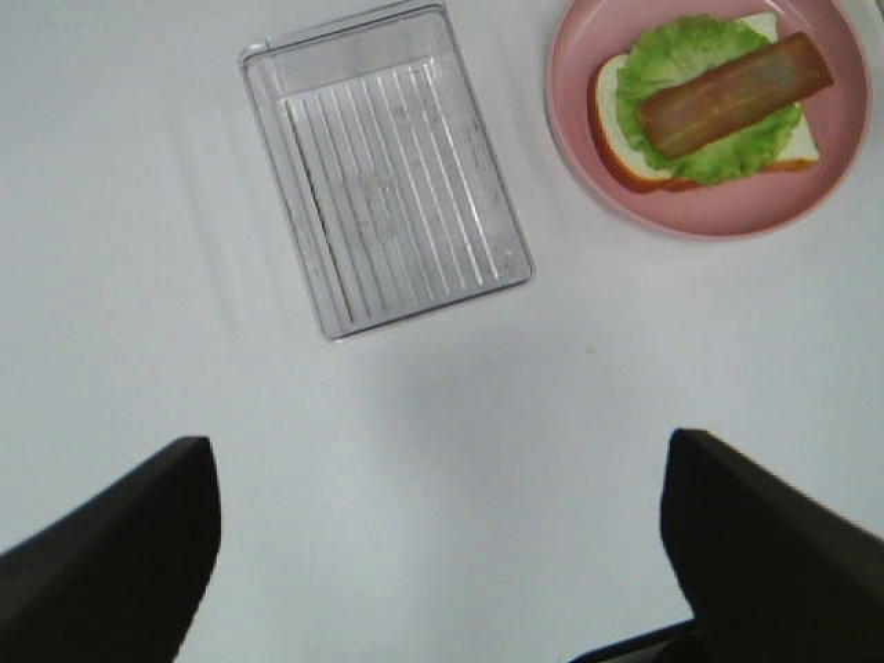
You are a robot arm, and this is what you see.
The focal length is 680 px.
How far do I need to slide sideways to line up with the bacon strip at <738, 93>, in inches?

The sideways correction needed to align the end effector with the bacon strip at <738, 93> is 7.7 in to the right.

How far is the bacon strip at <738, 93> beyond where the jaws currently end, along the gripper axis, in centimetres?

Looking down the gripper's axis, the fingertips are behind the bacon strip at <738, 93> by 35.4 cm.

